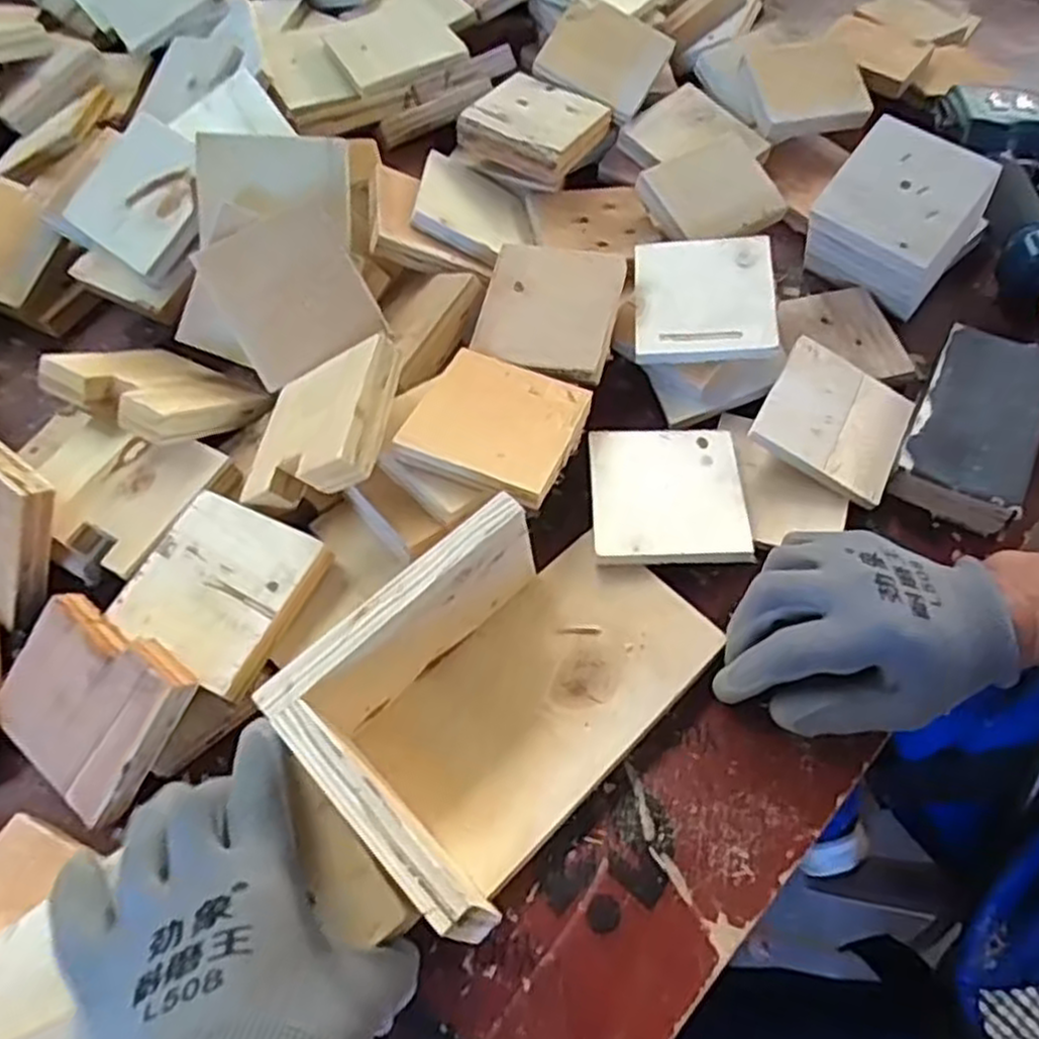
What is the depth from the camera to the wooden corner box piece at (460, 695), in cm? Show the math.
Edges: (642, 567), (339, 934)
Physical size across the view ≈ 22.9 cm
Apparent size = √((642 − 339)² + (934 − 567)²) = 476 px
Focal length ≈ 780 px
Depth = focal length × physical size / apparent size = 780 × 22.9 / 476 = 37.5 cm
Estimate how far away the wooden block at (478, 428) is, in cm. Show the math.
Edges: (419, 399), (570, 456)
Physical size across the view ≈ 9.3 cm
Apparent size = √((570 − 419)² + (456 − 399)²) = 161 px
Depth = focal length × physical size / apparent size = 780 × 9.3 / 161 = 45.1 cm
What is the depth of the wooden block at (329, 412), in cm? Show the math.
Edges: (386, 336), (242, 503)
Physical size across the view ≈ 12.4 cm
Apparent size = √((386 − 242)² + (503 − 336)²) = 221 px
Depth = focal length × physical size / apparent size = 780 × 12.4 / 221 = 43.8 cm
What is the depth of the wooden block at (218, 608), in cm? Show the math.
Edges: (309, 534), (203, 688)
Physical size across the view ≈ 10.0 cm
Apparent size = √((309 − 203)² + (688 − 534)²) = 187 px
Depth = focal length × physical size / apparent size = 780 × 10.0 / 187 = 41.7 cm
